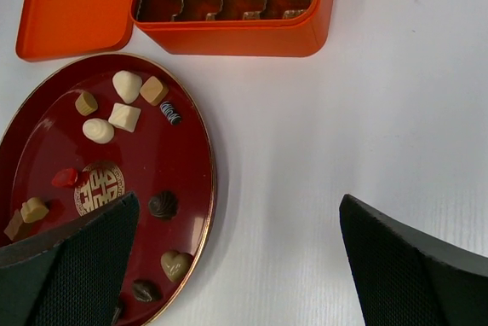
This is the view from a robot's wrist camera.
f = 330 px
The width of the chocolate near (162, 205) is 2.7 cm.
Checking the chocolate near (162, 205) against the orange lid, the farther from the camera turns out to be the orange lid.
